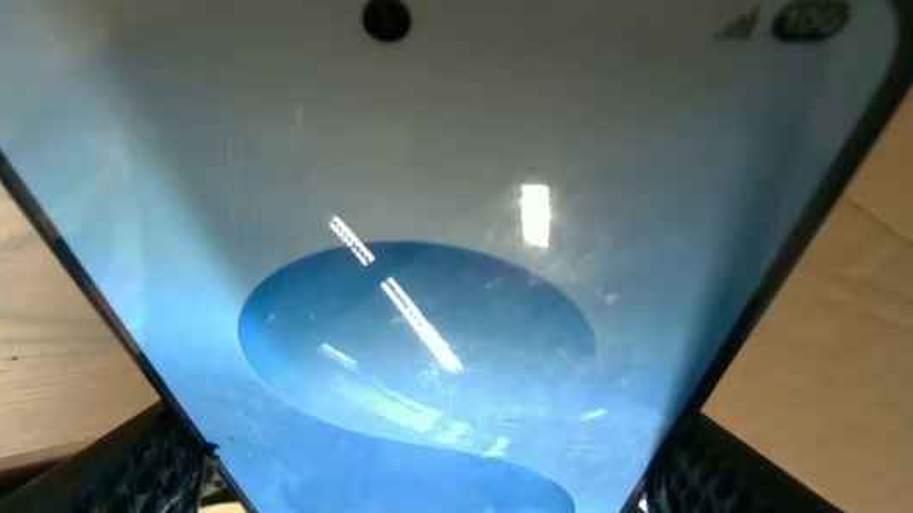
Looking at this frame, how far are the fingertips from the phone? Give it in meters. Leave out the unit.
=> 0.054
